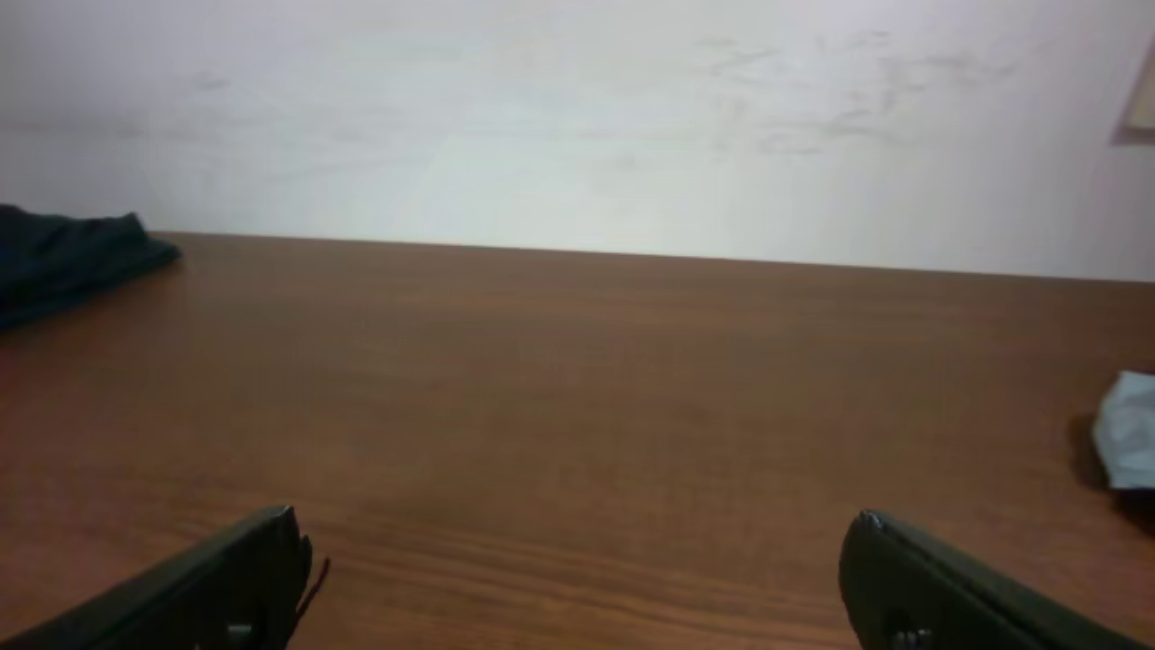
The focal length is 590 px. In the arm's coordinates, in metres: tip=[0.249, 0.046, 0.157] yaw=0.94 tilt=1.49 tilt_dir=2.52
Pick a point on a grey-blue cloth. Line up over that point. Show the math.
Grey-blue cloth: pixel (1127, 430)
Where the gripper would land: below the picture
Error right in the picture ≈ 0.311 m
Error up in the picture ≈ 0.197 m
Picture right, in the arm's axes = (cos(yaw), sin(yaw)) = (cos(0.94), sin(0.94)) = (0.590, 0.808)
Picture up, in the arm's axes = (-sin(yaw), cos(yaw)) = (-0.808, 0.590)
Move = error right × picture right + error up × picture up = 0.311 × (0.590, 0.808) + 0.197 × (-0.808, 0.590) = (0.024, 0.368) m
New position = tip + move = (0.249, 0.046) + (0.024, 0.368) = (0.273, 0.414) m
Distance to move = √(0.024² + 0.368²) = 0.369 m
Already lined up (within 0.02 m)? 0.369 ≥ 0.02, so no
